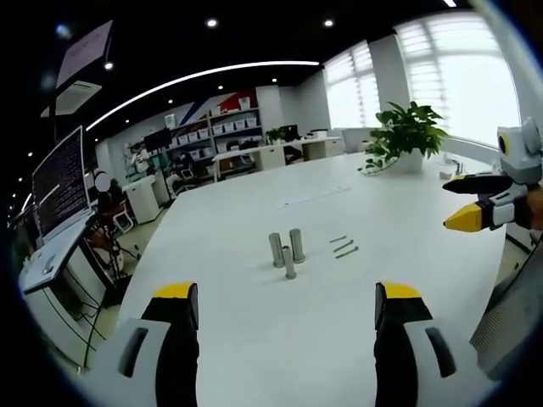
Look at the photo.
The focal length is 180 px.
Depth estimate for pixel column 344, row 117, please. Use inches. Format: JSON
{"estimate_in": 146.6}
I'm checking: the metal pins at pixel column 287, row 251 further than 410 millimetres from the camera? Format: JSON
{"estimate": false}
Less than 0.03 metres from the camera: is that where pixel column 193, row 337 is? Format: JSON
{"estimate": false}
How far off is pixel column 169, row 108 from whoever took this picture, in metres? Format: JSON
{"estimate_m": 4.190}
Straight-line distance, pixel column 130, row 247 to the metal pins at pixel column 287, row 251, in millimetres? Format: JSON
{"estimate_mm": 2961}
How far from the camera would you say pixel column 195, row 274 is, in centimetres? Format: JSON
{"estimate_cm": 32.1}
